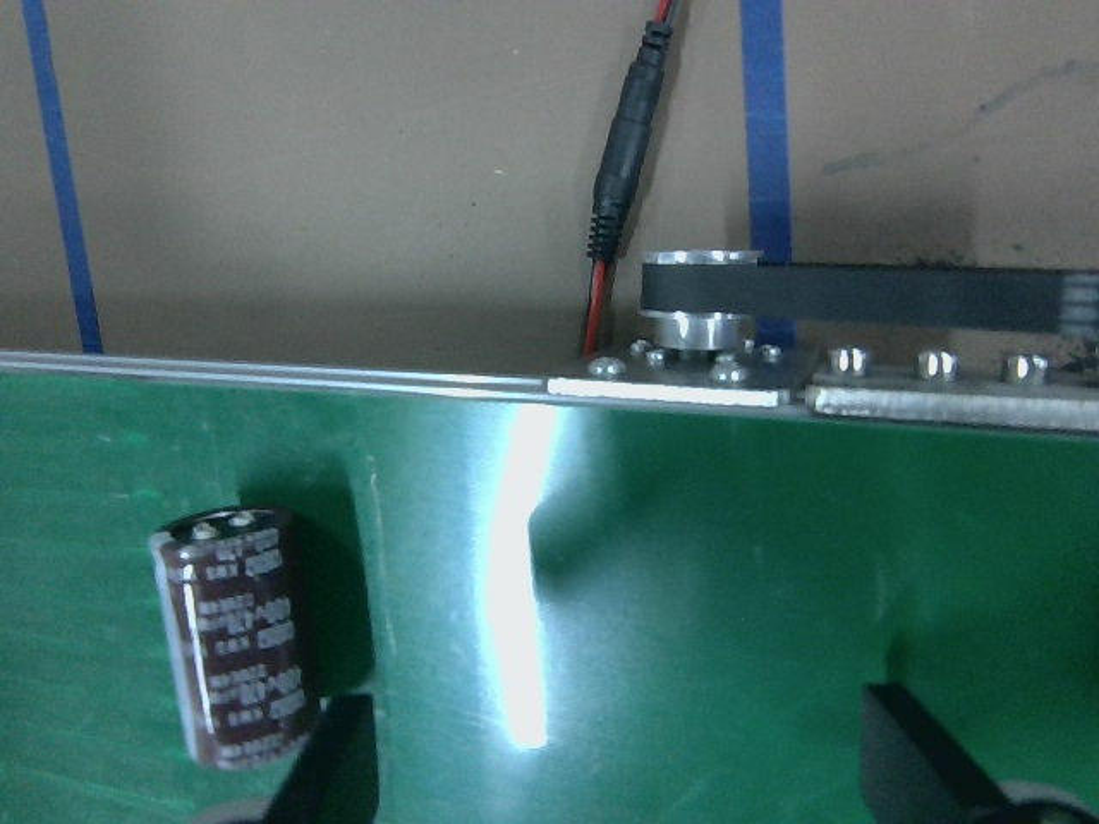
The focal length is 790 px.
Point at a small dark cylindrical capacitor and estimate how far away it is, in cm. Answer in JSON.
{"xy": [227, 562], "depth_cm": 17.1}
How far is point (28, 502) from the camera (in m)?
0.220
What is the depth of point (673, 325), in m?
0.174
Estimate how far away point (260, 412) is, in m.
0.185
